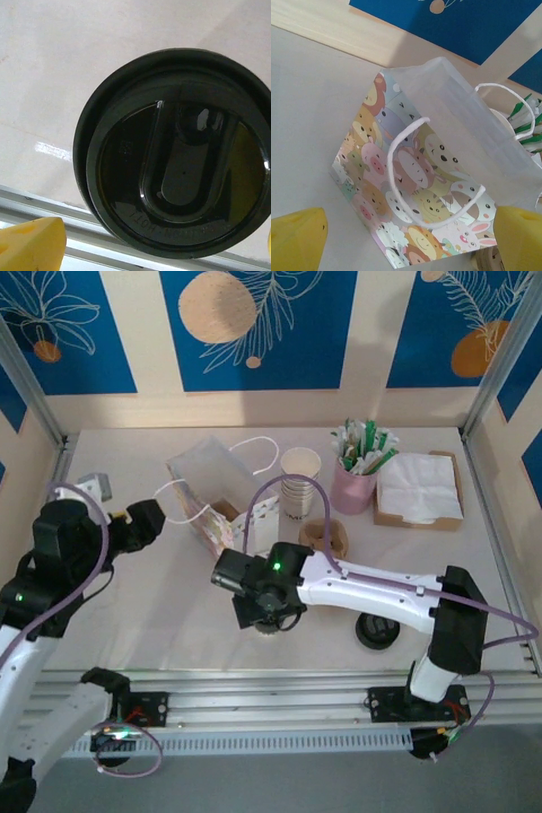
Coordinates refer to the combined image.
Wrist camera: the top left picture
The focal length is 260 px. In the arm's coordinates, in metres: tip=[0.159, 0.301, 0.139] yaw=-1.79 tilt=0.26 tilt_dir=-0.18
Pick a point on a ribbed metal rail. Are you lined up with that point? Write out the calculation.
Ribbed metal rail: at (20, 198)
Spot straight below the gripper: (167, 224)
Error right in the image ≈ -0.133 m
Error up in the image ≈ -0.048 m, after correcting for the viewing angle (in raw pixels, the point is above the landing spot)
Image right, in the arm's axes = (cos(yaw), sin(yaw)) = (cos(-1.79), sin(-1.79)) = (-0.217, -0.976)
Image up, in the arm's axes = (-sin(yaw), cos(yaw)) = (0.976, -0.217)
Move = error right × image right + error up × image up = -0.133 × (-0.217, -0.976) + (-0.048) × (0.976, -0.217) = (-0.018, 0.140) m
Goal = tip + move = (0.159, 0.301) + (-0.018, 0.140) = (0.141, 0.441) m
Distance to move = √((-0.018)² + 0.140²) = 0.141 m
Lined up (within 0.02 m)? 0.141 ≥ 0.02, so no
